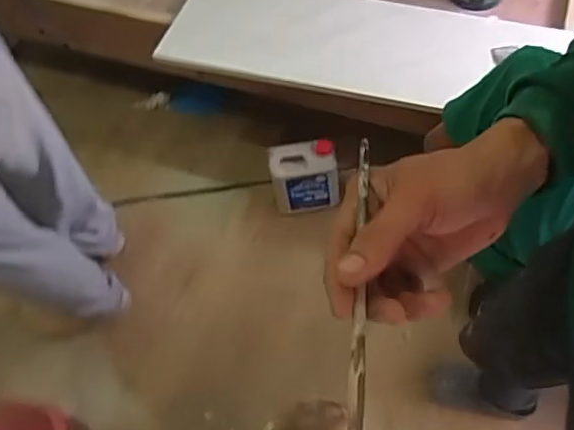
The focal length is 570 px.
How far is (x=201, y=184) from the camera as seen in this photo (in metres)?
1.785

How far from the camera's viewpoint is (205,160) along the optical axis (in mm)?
1815

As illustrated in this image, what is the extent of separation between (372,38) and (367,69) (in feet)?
0.317

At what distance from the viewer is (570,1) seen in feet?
4.911

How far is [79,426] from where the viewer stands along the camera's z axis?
5.040 feet

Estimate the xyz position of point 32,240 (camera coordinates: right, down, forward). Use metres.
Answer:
(-0.492, 0.046, 1.222)

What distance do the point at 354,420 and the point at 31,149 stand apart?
3.653 feet

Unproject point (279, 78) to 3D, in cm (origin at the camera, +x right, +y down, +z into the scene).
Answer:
(-1.2, -33.6, 139.5)

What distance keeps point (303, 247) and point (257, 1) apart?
0.710 meters

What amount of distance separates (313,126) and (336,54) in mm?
458

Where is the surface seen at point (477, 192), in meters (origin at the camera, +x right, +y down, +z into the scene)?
(0.109, -0.013, 0.312)

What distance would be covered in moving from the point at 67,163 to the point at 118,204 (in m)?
0.360

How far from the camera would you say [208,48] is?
1.374m

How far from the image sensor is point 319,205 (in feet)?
5.382

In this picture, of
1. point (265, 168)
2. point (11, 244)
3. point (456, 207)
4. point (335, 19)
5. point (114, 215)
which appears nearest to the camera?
point (456, 207)

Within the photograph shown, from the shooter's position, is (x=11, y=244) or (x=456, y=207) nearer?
(x=456, y=207)

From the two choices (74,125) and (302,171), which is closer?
(302,171)

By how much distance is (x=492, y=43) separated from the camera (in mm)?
1398

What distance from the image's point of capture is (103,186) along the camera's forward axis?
1702 millimetres

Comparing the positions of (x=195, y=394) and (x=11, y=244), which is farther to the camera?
(x=195, y=394)

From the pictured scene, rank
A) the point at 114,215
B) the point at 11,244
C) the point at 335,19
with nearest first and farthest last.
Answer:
the point at 11,244
the point at 335,19
the point at 114,215

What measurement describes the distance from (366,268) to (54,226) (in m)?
1.201

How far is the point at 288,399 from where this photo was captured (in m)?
1.394
